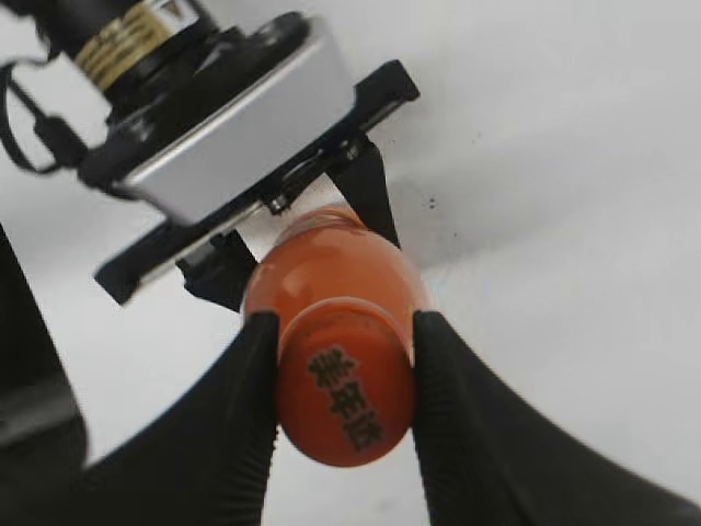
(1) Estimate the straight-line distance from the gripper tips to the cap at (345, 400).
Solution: 1.4 cm.
